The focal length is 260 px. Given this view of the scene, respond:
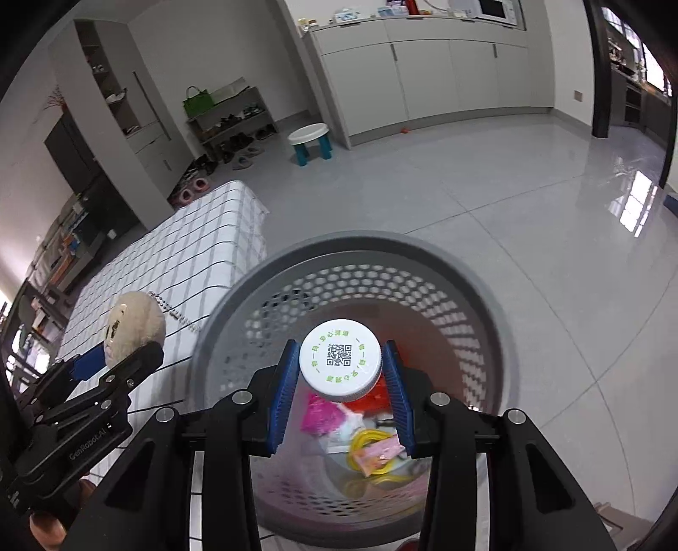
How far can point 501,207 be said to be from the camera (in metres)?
0.84

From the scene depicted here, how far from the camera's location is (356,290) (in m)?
0.30

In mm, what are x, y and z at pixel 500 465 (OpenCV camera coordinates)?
(47, 52, 53)

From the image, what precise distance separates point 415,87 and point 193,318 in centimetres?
170.5

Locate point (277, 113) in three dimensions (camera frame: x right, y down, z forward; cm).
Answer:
(-70.0, -196.5, 237.6)

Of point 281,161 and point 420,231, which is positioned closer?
point 420,231

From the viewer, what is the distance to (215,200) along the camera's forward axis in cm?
47.3

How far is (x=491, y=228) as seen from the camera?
31.30 inches

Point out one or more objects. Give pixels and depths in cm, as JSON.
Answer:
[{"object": "white QR-printed bottle cap", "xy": [340, 365], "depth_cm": 11.1}, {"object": "grey perforated plastic bin", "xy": [487, 297], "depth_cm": 17.0}]

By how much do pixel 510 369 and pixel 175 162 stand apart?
2.88 m

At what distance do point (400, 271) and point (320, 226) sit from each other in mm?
864

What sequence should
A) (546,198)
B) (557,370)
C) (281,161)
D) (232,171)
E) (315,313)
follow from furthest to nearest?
(232,171) > (281,161) > (546,198) > (557,370) > (315,313)

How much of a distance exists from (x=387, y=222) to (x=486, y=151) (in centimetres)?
80.7

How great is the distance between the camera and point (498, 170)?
0.99 meters

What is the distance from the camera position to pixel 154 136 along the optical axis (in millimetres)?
1631

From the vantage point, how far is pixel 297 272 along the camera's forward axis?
0.27m

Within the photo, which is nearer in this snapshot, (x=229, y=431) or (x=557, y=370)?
(x=229, y=431)

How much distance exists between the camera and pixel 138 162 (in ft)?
4.52
